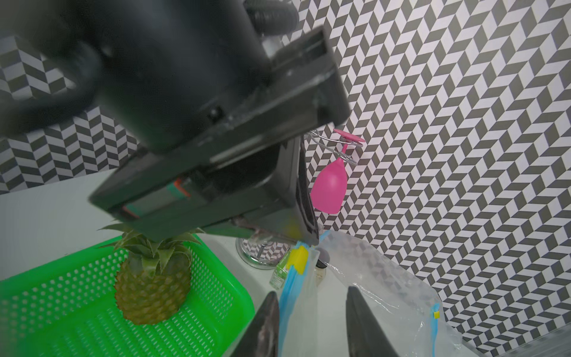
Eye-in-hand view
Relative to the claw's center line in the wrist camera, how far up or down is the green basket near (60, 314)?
19.6 centimetres down
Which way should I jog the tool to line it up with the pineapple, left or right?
Left
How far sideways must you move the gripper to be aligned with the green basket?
34.7 centimetres left
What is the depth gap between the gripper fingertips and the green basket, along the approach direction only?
~11.6 centimetres
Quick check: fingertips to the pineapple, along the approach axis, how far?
~12.5 centimetres
